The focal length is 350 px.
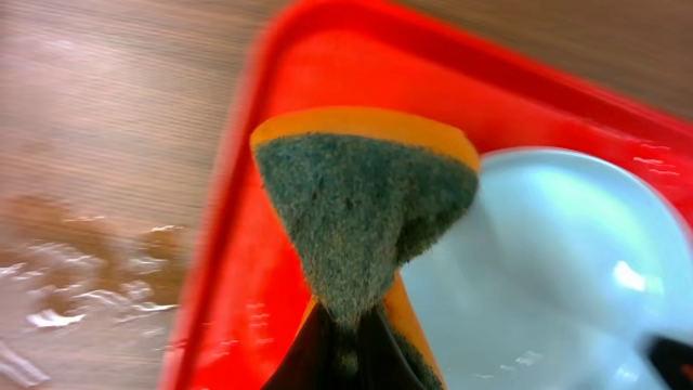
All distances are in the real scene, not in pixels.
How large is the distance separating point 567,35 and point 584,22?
0.013 m

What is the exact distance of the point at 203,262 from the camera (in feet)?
0.636

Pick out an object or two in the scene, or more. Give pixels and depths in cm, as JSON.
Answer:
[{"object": "sponge", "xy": [363, 206], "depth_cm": 7.7}]

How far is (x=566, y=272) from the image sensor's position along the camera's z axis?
20.8cm

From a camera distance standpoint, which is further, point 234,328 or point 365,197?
point 234,328

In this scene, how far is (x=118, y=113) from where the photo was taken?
0.181 m

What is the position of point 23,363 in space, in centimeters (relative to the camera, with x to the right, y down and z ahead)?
(-17.6, 9.1, 18.9)

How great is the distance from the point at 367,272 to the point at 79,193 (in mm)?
180

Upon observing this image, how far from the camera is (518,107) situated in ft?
0.681

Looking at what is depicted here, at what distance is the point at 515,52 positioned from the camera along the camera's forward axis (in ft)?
0.671

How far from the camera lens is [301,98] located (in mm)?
190

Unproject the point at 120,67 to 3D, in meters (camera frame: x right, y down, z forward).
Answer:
(-0.116, -0.066, 0.178)

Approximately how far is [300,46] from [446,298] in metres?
0.160

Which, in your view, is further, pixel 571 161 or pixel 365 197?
pixel 571 161

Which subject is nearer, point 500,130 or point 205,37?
point 205,37

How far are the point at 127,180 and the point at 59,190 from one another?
0.112 feet

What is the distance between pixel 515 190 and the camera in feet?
0.643

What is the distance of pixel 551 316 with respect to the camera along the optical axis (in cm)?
21.2
